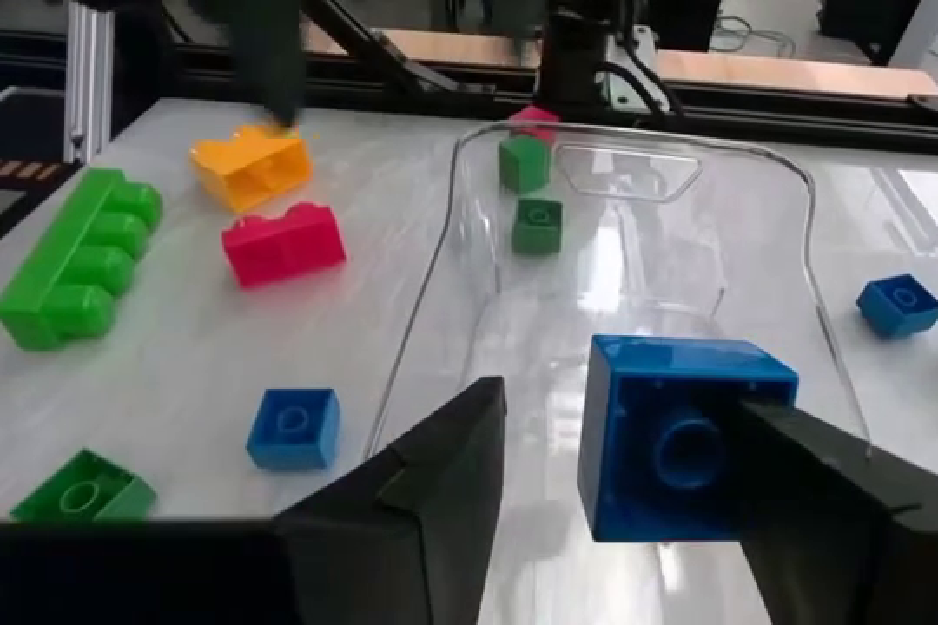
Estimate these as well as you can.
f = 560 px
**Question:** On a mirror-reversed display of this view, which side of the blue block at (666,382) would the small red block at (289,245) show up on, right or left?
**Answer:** Right.

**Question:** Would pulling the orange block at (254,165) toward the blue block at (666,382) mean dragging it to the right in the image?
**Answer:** Yes.

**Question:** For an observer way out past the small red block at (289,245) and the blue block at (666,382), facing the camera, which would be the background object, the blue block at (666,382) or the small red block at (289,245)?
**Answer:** The blue block.

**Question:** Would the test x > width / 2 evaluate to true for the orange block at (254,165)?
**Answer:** No.

